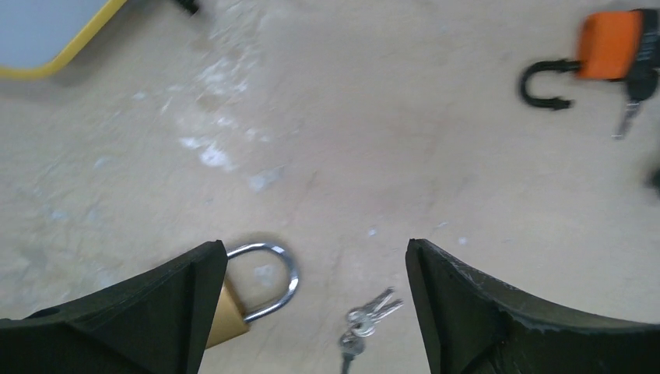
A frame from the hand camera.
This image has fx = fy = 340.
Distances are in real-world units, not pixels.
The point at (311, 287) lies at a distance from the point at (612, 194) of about two hundred forty-seven millimetres.
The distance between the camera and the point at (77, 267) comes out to two hundred thirty-one millimetres.
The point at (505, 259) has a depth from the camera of two hundred sixty-one millimetres.
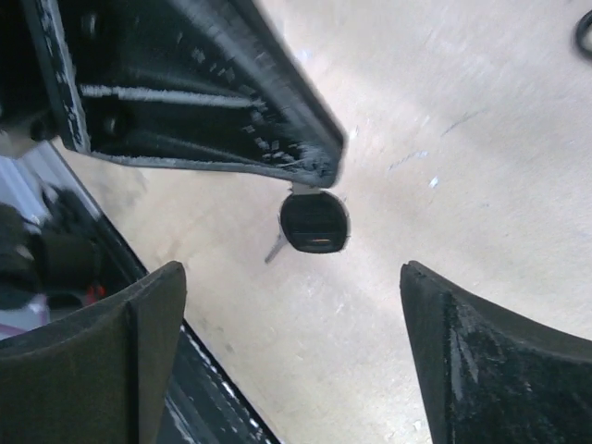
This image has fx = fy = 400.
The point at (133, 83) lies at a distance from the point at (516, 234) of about two hundred thirty millimetres.
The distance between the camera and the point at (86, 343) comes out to seventy-nine millimetres.
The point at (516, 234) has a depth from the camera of two hundred forty-seven millimetres.
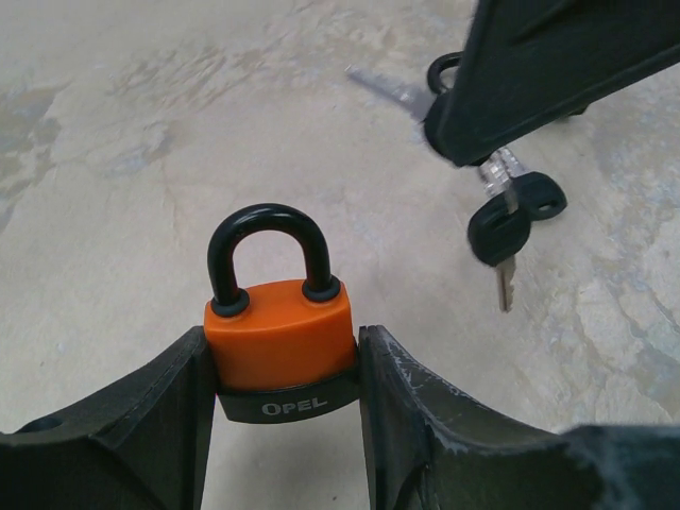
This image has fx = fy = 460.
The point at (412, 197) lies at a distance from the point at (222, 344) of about one hundred fifty-four millimetres.
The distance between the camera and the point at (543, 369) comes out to two hundred eight millimetres.
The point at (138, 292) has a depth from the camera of two hundred ten millimetres.
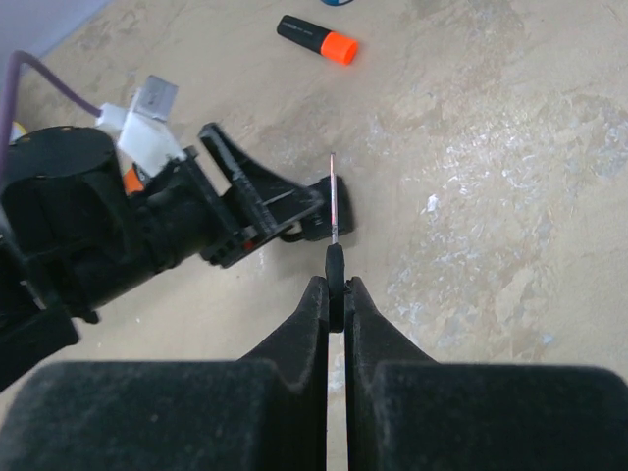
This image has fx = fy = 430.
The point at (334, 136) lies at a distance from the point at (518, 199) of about one hundred ninety-two millimetres.
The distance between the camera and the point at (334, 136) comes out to four hundred forty-five millimetres.
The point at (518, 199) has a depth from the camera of three hundred fifty-five millimetres.
